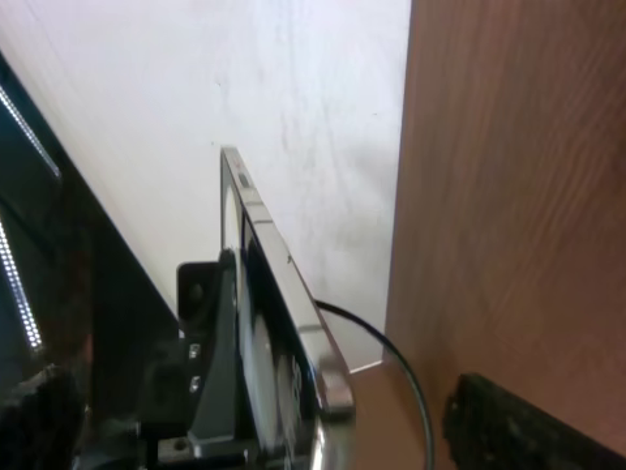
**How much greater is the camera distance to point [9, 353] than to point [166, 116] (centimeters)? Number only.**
79.6

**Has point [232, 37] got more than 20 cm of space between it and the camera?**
Yes

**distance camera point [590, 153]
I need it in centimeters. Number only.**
28.2

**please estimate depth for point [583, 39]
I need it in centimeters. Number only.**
26.2

